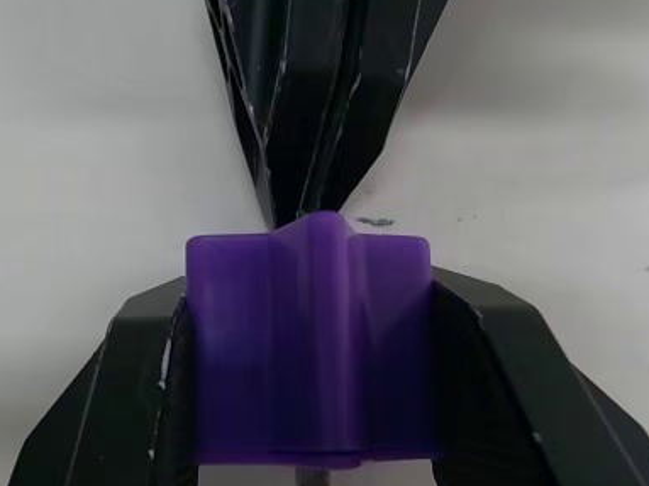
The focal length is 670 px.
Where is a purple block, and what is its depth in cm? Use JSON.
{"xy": [312, 346], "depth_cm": 7.8}
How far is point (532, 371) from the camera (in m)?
0.066
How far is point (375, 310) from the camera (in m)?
0.082
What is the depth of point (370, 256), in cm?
8.4
